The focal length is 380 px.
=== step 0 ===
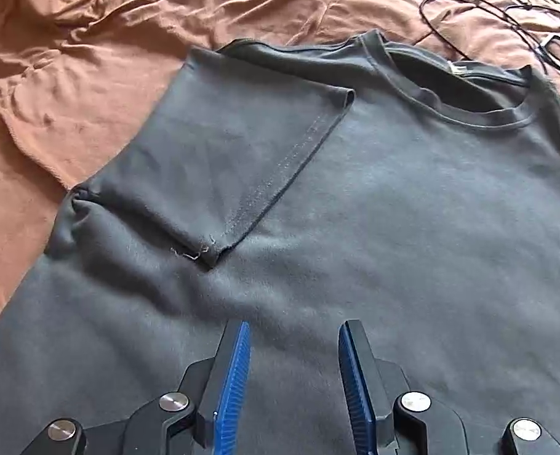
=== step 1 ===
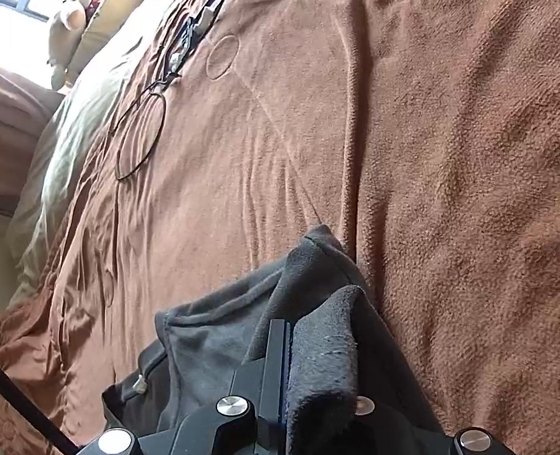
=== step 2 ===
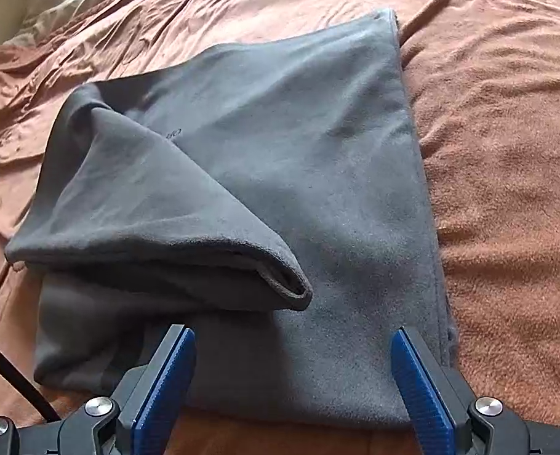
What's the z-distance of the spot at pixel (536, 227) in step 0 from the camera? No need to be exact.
27 cm.
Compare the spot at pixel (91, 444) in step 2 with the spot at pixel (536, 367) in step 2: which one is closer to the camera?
The spot at pixel (91, 444) in step 2.
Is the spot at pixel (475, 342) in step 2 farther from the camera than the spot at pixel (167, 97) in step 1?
No.
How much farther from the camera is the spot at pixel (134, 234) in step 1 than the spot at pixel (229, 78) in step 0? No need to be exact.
18 cm.
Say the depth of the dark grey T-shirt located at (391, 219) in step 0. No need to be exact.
28 cm.
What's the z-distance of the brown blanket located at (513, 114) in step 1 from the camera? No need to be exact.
17 cm.
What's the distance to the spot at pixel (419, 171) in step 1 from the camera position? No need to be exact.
21 cm.
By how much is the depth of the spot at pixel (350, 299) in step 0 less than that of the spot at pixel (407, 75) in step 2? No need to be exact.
12 cm.
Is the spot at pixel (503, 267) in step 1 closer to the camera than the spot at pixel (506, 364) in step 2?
Yes.
